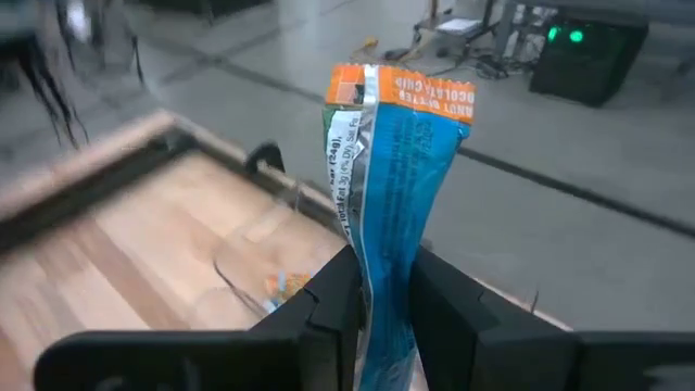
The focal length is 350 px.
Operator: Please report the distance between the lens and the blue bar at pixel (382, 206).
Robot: 9.0 cm
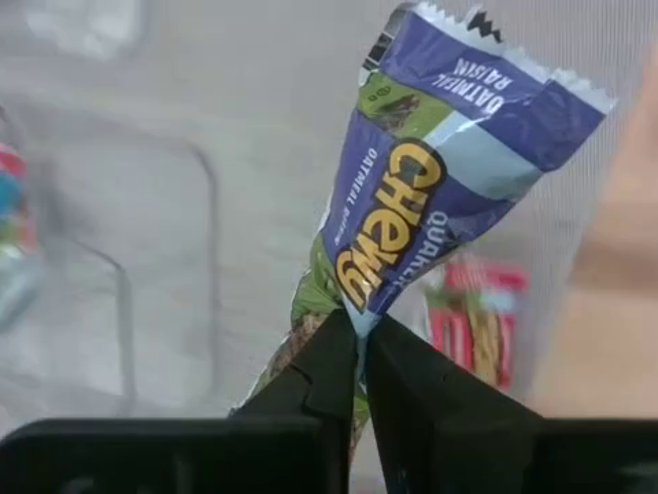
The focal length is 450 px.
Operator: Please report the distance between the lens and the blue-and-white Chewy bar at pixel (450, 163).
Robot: 7.7 cm
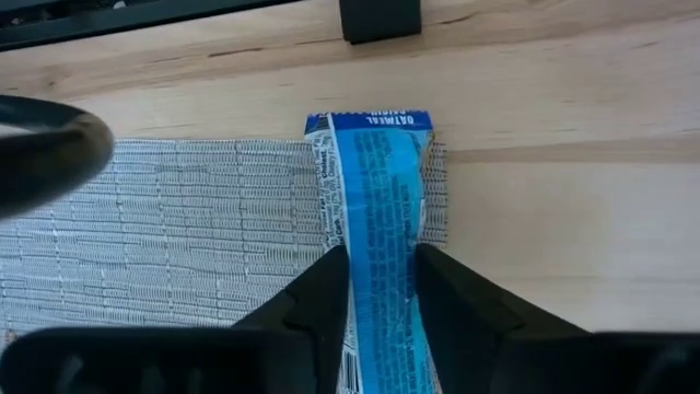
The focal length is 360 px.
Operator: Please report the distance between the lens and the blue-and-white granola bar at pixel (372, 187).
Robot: 9.8 cm
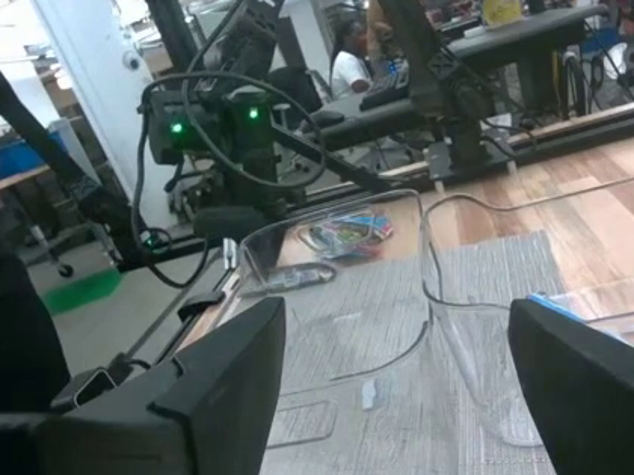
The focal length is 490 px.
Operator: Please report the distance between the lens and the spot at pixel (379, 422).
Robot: 34.9 cm
